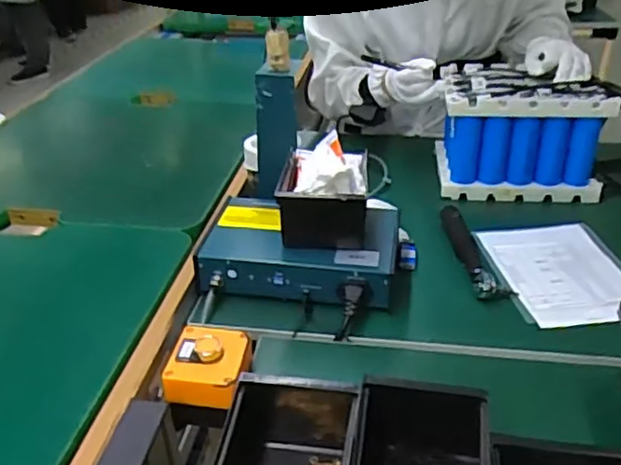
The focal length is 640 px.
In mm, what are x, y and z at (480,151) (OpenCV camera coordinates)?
(251, -120, 941)

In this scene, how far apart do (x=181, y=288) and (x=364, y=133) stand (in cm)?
61.0

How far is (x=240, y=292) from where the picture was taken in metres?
0.739

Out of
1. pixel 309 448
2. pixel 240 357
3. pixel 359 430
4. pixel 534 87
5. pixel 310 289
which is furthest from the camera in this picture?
pixel 534 87

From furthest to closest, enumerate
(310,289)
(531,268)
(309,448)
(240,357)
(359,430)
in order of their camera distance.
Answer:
(531,268)
(310,289)
(240,357)
(309,448)
(359,430)

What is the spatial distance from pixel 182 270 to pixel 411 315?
0.884ft

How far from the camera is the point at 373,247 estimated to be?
733 mm

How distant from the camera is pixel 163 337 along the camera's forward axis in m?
0.656

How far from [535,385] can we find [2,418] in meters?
0.540

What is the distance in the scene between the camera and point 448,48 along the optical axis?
1147 millimetres

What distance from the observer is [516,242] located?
85.5 cm

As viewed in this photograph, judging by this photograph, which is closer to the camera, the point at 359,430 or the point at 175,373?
the point at 359,430

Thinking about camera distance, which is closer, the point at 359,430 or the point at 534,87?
the point at 359,430

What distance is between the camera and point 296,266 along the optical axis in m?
0.725

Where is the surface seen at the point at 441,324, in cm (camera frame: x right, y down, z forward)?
(14.7, 10.3, 71.3)

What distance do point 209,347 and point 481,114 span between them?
0.516m

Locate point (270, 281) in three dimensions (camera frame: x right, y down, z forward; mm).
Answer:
(-46, 57, 733)

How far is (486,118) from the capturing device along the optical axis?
2.973 ft

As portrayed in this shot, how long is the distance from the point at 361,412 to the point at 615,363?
0.295m

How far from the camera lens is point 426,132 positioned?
121.8cm

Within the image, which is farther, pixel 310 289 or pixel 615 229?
pixel 615 229

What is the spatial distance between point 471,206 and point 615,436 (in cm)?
45.6

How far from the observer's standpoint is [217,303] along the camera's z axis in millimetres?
738
